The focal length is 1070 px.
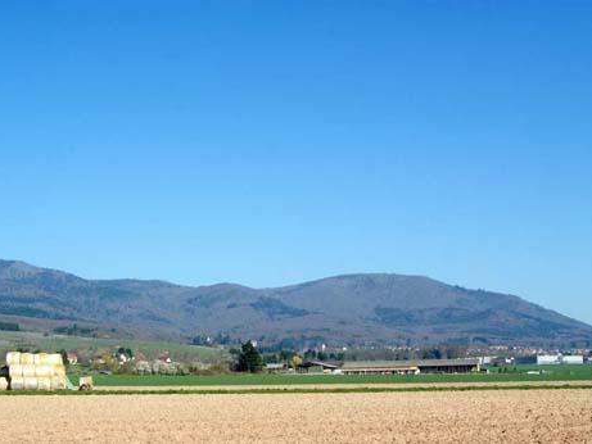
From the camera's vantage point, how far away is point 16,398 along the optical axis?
210 ft

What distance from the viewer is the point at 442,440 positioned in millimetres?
34311

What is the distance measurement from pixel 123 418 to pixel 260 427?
7881 millimetres

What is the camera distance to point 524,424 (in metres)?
40.5

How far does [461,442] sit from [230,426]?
413 inches

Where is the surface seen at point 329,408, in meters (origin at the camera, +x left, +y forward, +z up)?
(-1.61, 51.68, -9.00)

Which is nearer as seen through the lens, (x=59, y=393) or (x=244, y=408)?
(x=244, y=408)

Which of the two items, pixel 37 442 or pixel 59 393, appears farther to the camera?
pixel 59 393

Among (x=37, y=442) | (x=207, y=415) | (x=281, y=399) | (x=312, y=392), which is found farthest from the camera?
(x=312, y=392)

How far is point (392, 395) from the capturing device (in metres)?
65.6

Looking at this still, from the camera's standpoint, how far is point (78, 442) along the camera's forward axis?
114 feet

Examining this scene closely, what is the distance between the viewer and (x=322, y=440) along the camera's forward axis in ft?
113

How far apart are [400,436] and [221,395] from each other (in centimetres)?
3327

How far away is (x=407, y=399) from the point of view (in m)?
60.2

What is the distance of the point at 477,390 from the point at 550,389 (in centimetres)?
564

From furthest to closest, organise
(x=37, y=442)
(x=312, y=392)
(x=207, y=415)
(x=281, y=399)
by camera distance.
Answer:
(x=312, y=392) > (x=281, y=399) > (x=207, y=415) > (x=37, y=442)

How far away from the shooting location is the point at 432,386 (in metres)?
79.4

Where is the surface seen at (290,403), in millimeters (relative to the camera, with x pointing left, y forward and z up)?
(273, 56876, -9638)

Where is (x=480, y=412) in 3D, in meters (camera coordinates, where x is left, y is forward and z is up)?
(-8.20, 47.64, -8.45)

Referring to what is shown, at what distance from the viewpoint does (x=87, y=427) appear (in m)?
40.4

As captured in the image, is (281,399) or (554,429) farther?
(281,399)

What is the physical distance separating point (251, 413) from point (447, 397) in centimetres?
1800

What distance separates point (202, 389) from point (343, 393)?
41.2 feet
